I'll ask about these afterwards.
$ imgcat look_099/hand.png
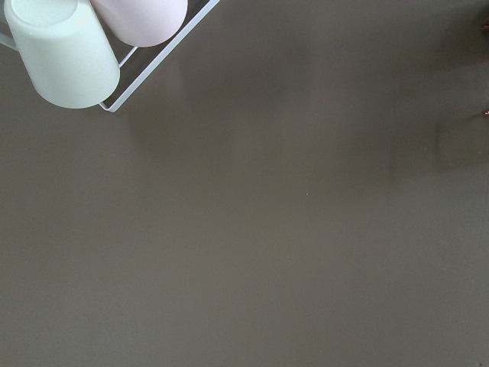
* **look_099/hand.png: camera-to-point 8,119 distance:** 16.6 inches.
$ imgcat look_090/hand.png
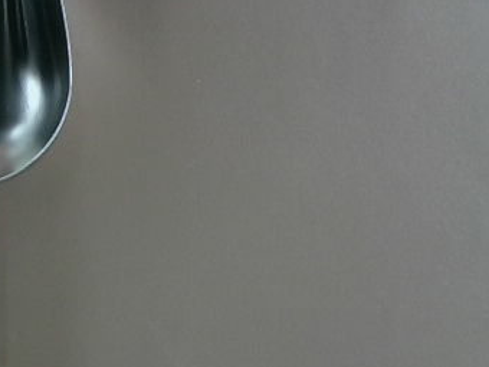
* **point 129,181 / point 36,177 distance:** 1.9 inches.
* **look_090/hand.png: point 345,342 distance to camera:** 14.9 inches.
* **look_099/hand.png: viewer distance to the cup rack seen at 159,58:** 15.7 inches.
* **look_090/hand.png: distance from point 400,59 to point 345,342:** 6.2 inches.
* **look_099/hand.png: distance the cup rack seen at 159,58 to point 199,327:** 12.1 inches.
